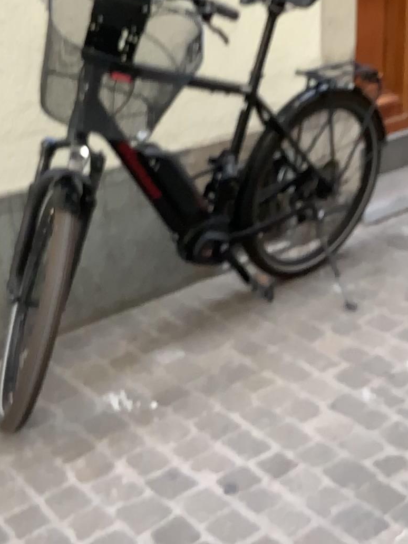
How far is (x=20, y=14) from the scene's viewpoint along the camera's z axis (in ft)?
7.99

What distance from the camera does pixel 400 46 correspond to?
154 inches

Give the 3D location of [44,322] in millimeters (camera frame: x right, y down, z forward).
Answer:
(-376, 120, 2025)

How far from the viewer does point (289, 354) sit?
8.54 ft

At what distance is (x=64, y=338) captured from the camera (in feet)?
8.89

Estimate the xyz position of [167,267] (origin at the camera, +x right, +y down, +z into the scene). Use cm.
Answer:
(-13, -2, 301)

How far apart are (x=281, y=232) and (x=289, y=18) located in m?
0.76

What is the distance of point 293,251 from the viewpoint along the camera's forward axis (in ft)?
10.4

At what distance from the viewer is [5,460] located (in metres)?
2.20

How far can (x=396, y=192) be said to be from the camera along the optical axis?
12.7ft

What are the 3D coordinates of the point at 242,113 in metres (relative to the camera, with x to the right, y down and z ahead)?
(0.11, -0.47, 2.56)

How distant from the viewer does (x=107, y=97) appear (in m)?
1.98

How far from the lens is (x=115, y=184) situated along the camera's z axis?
2722mm

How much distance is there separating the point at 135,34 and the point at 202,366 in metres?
1.02
